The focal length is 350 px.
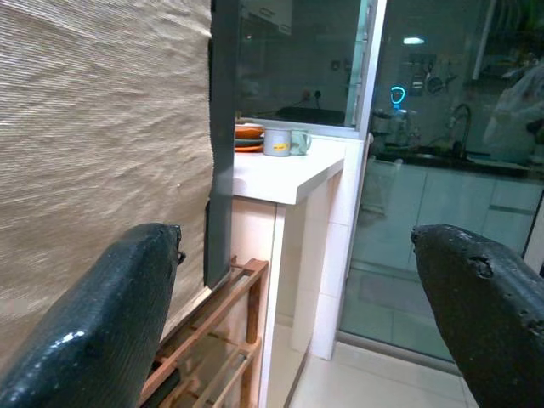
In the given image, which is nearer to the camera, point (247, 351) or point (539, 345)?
point (539, 345)

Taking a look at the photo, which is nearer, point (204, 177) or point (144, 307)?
point (144, 307)

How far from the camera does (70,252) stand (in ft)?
0.824

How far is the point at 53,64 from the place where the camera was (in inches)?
8.56

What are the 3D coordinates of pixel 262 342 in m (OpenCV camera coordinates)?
(-0.022, 0.300, 0.711)

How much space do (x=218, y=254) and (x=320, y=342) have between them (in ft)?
2.600

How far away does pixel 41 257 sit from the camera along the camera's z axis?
9.08 inches

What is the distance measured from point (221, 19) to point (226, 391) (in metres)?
0.603

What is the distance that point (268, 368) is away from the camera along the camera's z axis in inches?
28.95

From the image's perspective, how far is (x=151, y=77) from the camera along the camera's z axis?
0.303 meters

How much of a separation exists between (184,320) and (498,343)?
41.9 centimetres

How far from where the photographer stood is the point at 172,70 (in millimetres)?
328

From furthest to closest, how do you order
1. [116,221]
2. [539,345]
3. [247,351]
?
[247,351] > [116,221] > [539,345]

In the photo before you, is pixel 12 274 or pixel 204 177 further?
pixel 204 177

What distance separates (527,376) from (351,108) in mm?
1081

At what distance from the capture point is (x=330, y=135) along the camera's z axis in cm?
103.9

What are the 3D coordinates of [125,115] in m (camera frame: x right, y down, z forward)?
(-0.122, -0.071, 0.280)

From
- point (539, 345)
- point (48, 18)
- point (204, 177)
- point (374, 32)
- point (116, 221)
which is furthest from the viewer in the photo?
point (374, 32)

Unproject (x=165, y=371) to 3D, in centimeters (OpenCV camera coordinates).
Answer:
(-11.9, 19.0, 37.3)

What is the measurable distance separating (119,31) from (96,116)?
71 millimetres

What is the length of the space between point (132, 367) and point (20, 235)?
7.92 inches

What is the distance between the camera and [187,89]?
35.4cm

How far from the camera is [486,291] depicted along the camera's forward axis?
0.068 meters
